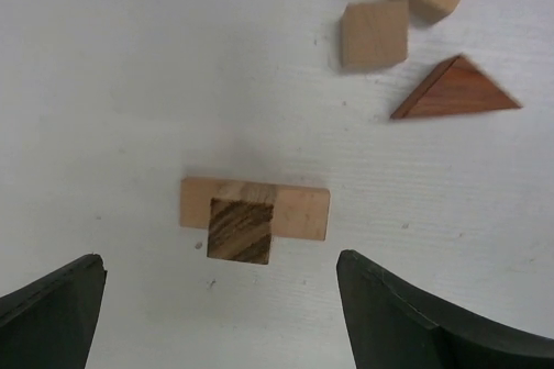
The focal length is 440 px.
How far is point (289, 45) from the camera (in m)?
0.250
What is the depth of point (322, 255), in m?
0.273
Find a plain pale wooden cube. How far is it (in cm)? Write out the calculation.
Position in the image: (373, 26)
Endpoints: (342, 35), (406, 31)
Apparent size = sqrt((406 - 342)**2 + (35 - 31)**2) = 64 px
True size ~ 3.1 cm
Depth = focal length * true size / apparent size = 440 * 3.1 / 64 = 21.3 cm
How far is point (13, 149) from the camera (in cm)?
29.0
